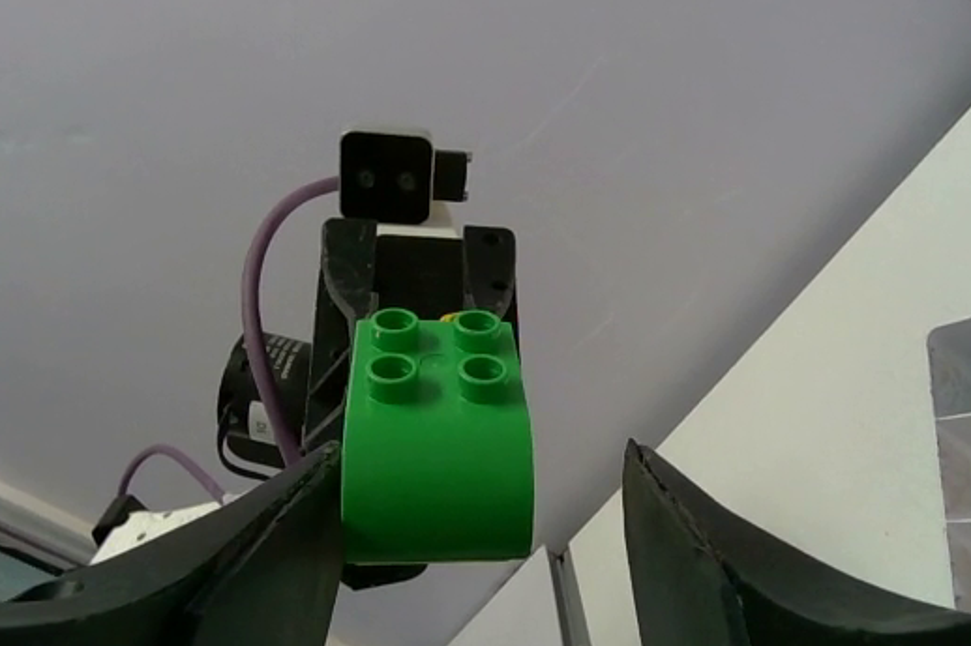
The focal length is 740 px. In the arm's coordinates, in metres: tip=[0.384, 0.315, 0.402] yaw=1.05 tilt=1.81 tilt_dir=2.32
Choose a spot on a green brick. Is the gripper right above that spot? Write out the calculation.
Green brick: at (437, 470)
Going straight down, the gripper lands at: (488, 459)
Offset right in the image ≈ 0.007 m, after correcting for the viewing angle (in raw pixels, the point is left of the landing spot)
Offset up in the image ≈ -0.026 m
Image right, in the arm's axes = (cos(yaw), sin(yaw)) = (cos(1.05), sin(1.05)) = (0.498, 0.867)
Image up, in the arm's axes = (-sin(yaw), cos(yaw)) = (-0.867, 0.498)
Move = offset right × image right + offset up × image up = 0.007 × (0.498, 0.867) + (-0.026) × (-0.867, 0.498) = (0.026, -0.007) m
New position = tip + move = (0.384, 0.315) + (0.026, -0.007) = (0.410, 0.308) m
Length of the move = √(0.026² + (-0.007)²) = 0.027 m
Lined up (within 0.02 m)? 0.027 ≥ 0.02, so no
